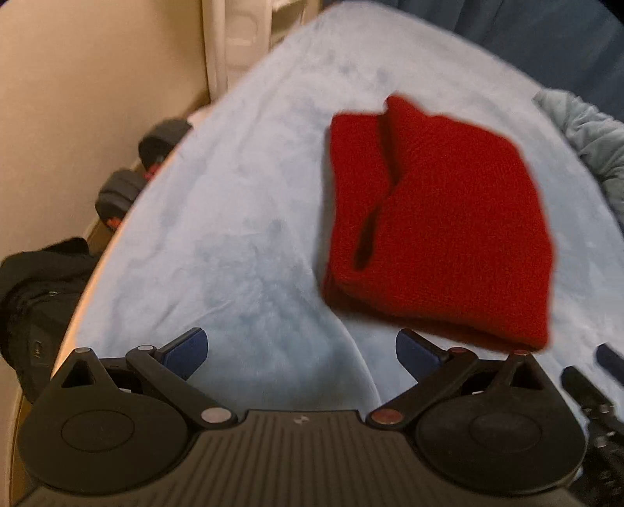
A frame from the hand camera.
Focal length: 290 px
how far between the spot at pixel (181, 363) and the spot at pixel (161, 128)
Report lengths in centimeters.
81.2
Tell me which of the spot at pixel (218, 36) and the spot at pixel (182, 53) sits nearer to the lens.
spot at pixel (218, 36)
Give me the difference in range between the spot at pixel (300, 172) and the spot at pixel (344, 296), the first being farther. Report lengths in centimeters.
6.5
The spot at pixel (161, 128) or the spot at pixel (520, 140): which one is farther away from the camera?
spot at pixel (161, 128)
For this image, determine the depth of the spot at pixel (181, 363). Report lengths in centimeters.
11.0
Judging from the image, how far is the spot at pixel (300, 172) from the spot at pixel (182, 53) in centimeters?
83.9
